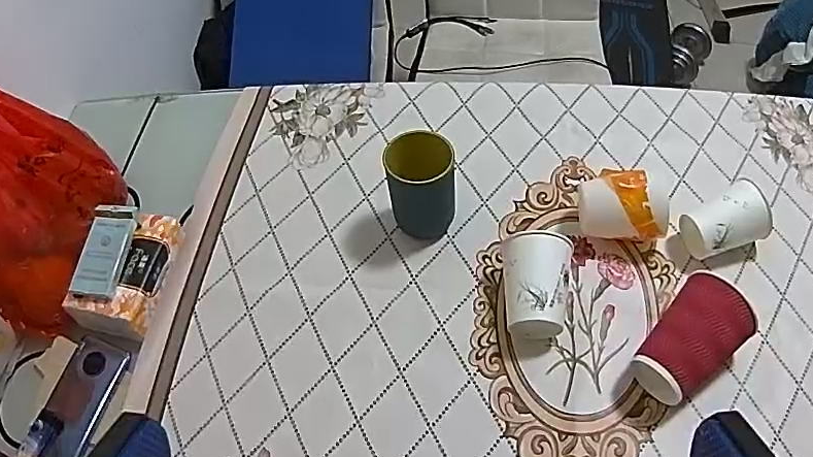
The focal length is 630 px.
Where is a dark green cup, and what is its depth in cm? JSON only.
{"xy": [419, 185], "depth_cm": 59.7}
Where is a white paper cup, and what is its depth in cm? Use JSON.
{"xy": [537, 285], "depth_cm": 56.9}
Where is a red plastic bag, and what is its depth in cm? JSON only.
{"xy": [8, 191], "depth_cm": 56.4}
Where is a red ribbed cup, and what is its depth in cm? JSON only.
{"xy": [695, 336], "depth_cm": 51.4}
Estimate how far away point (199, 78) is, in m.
1.310
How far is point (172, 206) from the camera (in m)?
0.731
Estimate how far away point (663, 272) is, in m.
0.633
